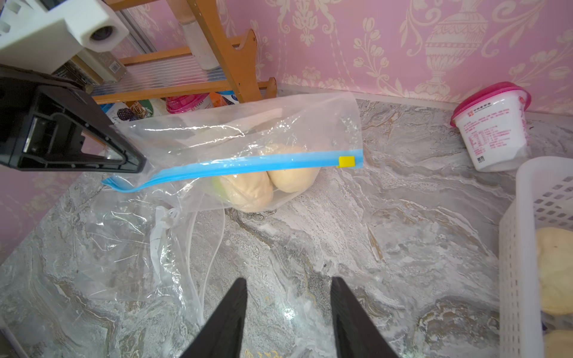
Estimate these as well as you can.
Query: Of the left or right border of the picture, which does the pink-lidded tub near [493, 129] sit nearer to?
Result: Right
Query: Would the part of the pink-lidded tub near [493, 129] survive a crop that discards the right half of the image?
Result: No
